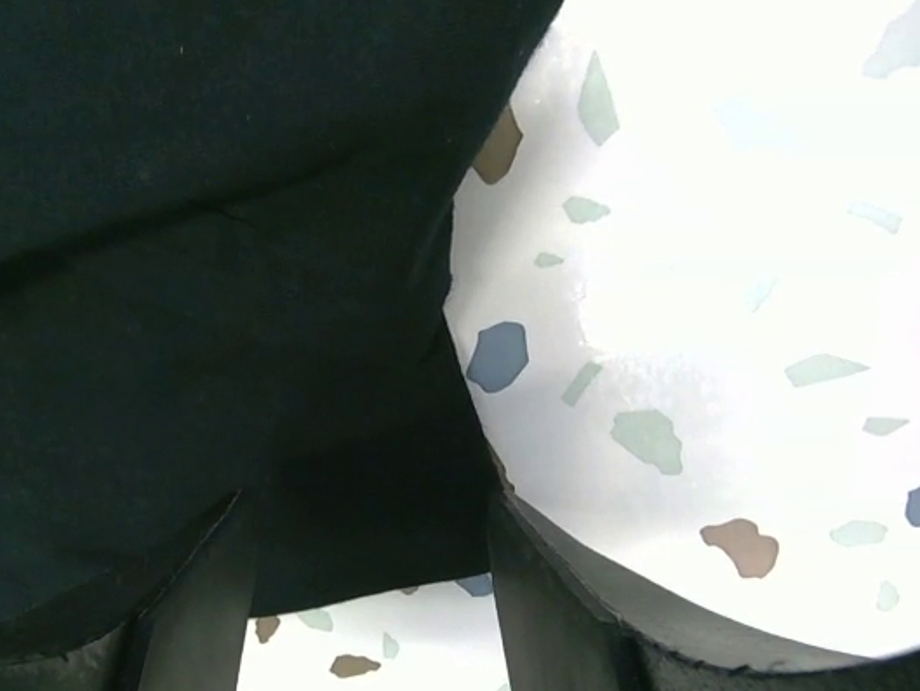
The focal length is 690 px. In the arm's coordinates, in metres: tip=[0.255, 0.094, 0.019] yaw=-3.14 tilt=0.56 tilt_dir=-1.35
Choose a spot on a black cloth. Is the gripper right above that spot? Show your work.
Black cloth: at (129, 241)
Going straight down, the gripper lands at: (376, 492)
Offset right in the image ≈ -0.050 m
Offset up in the image ≈ 0.056 m
Image right, in the arm's axes = (cos(yaw), sin(yaw)) = (cos(-3.14), sin(-3.14)) = (-1.000, -0.002)
Image up, in the arm's axes = (-sin(yaw), cos(yaw)) = (0.002, -1.000)
Move = offset right × image right + offset up × image up = -0.050 × (-1.000, -0.002) + 0.056 × (0.002, -1.000) = (0.050, -0.056) m
Goal = tip + move = (0.255, 0.094) + (0.050, -0.056) = (0.305, 0.038) m
Distance to move = √(0.050² + (-0.056)²) = 0.075 m
Lined up (within 0.02 m)? 0.075 ≥ 0.02, so no
